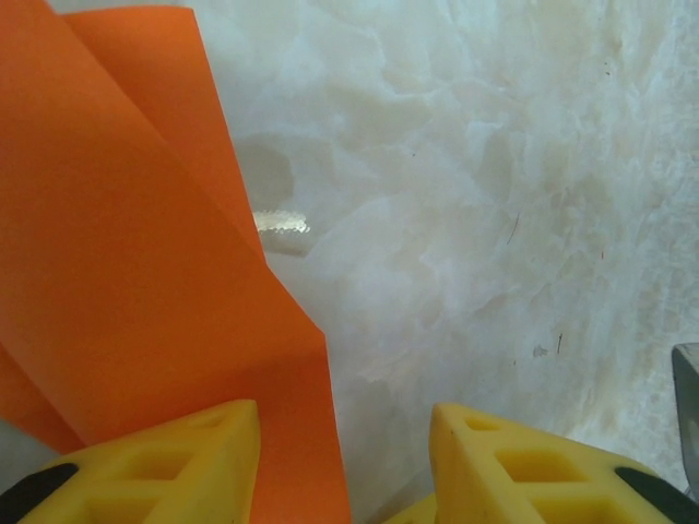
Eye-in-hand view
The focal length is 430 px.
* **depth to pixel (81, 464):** 6.4cm
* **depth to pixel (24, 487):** 5.8cm
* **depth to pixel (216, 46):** 8.7cm
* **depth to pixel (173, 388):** 8.1cm
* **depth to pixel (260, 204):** 9.8cm
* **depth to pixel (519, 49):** 15.5cm
